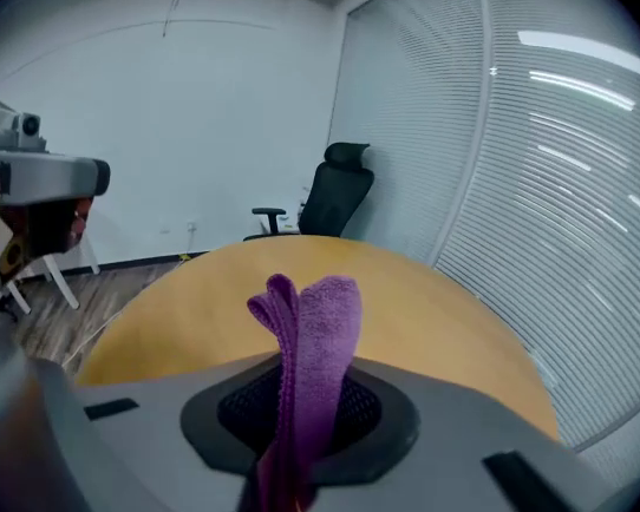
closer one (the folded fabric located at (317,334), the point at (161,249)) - The folded fabric located at (317,334)
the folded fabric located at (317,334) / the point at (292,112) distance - 186.1 centimetres
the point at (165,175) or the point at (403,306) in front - The point at (403,306)
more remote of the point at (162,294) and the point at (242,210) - The point at (242,210)
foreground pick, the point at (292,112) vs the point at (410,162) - The point at (410,162)
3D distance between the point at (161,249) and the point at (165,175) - 72.3 centimetres
